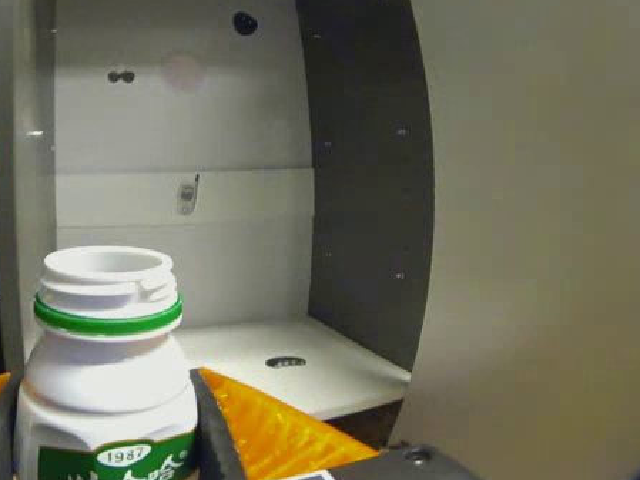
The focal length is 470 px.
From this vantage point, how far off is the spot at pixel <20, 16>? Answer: 21.5 cm
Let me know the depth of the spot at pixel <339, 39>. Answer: 52.4 cm
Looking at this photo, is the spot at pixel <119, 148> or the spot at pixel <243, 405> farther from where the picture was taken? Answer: The spot at pixel <119, 148>
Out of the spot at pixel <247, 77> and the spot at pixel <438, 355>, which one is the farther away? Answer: The spot at pixel <247, 77>
